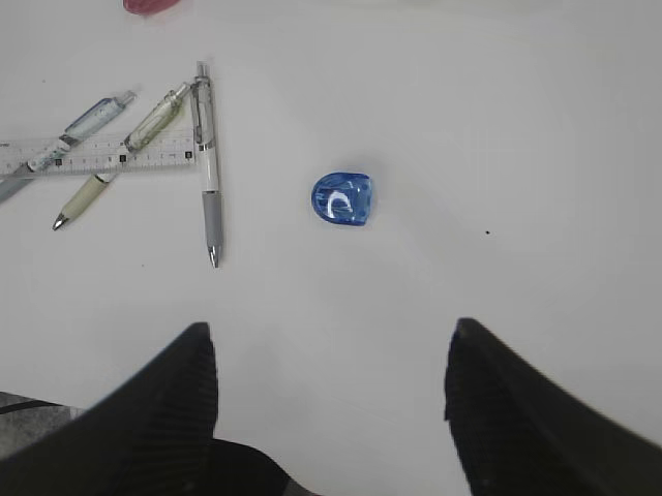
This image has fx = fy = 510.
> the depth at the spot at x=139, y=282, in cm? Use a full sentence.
In camera coordinates, the spot at x=139, y=282 has a depth of 38.6 cm.
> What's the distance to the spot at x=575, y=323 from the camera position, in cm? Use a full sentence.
From where the picture was taken, the spot at x=575, y=323 is about 34.7 cm away.
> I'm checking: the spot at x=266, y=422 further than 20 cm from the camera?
yes
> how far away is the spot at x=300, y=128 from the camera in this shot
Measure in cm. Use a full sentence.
Along the camera's viewing axis, the spot at x=300, y=128 is 36.9 cm out.
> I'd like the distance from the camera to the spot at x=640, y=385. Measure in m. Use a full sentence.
The range from the camera to the spot at x=640, y=385 is 0.343 m.
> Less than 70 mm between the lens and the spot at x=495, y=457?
no
